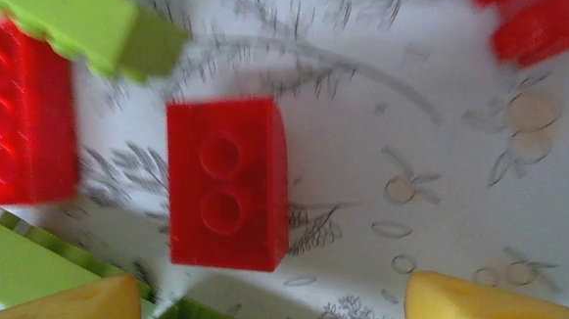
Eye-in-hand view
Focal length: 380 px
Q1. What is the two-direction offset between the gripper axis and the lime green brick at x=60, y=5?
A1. 61 mm left, 63 mm up

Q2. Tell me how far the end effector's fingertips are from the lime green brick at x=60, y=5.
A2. 100 mm

